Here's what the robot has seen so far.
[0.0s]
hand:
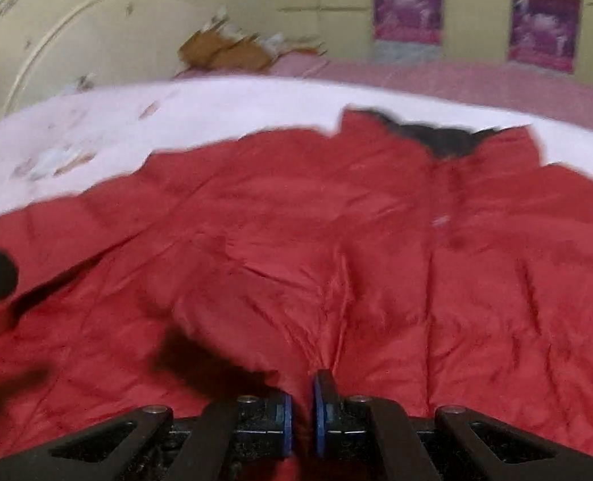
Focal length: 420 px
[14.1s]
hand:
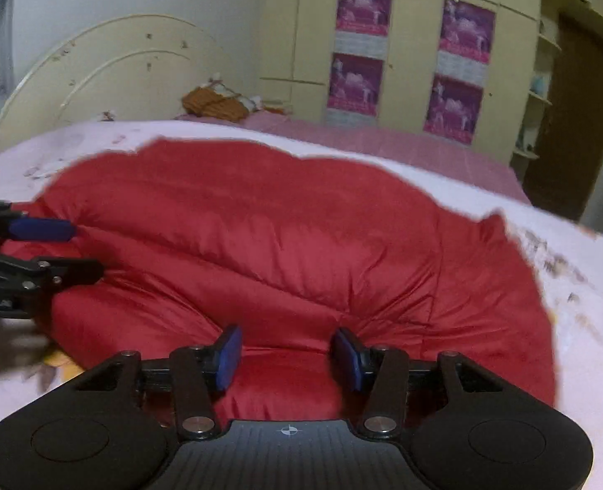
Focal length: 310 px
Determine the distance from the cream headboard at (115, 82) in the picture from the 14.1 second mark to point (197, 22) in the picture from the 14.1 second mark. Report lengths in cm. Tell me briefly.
Approximately 64.6 cm.
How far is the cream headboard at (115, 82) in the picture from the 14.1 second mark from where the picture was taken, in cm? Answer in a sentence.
The camera is 100.1 cm from the cream headboard at (115, 82) in the picture from the 14.1 second mark.
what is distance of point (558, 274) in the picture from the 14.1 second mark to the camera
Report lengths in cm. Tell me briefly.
Depth: 26.1 cm.
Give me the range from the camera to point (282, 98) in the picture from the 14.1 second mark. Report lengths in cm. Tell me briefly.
Close to 219.2 cm.
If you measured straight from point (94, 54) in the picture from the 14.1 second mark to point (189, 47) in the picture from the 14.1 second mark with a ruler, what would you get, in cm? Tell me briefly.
approx 62.1 cm
